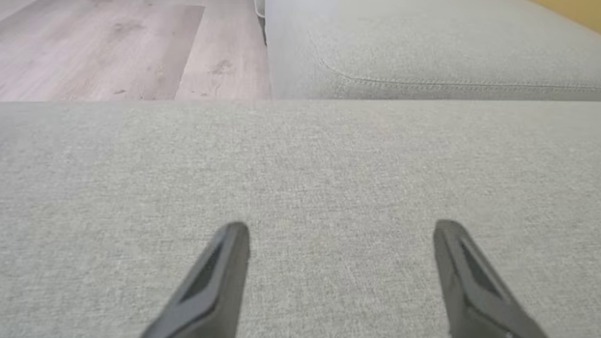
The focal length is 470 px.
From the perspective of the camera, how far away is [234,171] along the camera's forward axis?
274 millimetres

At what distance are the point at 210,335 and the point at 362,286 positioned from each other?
0.411 ft

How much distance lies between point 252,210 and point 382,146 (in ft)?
0.356

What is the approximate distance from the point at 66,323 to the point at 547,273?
7.91 inches

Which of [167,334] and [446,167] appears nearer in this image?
[167,334]

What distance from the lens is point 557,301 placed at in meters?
0.190

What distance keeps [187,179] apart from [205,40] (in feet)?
5.217

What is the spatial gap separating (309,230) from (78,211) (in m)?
0.113

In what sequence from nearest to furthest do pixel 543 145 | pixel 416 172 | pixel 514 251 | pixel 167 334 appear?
pixel 167 334 → pixel 514 251 → pixel 416 172 → pixel 543 145

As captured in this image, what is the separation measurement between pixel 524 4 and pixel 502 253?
0.869 m

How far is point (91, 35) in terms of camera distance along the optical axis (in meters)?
1.729

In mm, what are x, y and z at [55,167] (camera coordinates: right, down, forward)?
(-138, 0, 276)

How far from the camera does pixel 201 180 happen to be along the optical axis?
263 mm

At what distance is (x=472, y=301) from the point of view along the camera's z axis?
82 mm

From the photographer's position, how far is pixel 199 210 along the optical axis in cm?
23.8

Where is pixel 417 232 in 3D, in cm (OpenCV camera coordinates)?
(5.7, 3.1, 22.6)

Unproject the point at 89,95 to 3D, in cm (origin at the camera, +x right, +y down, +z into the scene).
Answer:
(-54.8, -19.0, 128.7)

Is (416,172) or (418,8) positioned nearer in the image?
(416,172)

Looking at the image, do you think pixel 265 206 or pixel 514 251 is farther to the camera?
pixel 265 206

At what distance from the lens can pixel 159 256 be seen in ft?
0.684

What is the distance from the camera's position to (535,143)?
320mm

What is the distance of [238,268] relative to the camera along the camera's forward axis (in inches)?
3.63

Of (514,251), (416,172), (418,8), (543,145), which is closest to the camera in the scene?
(514,251)
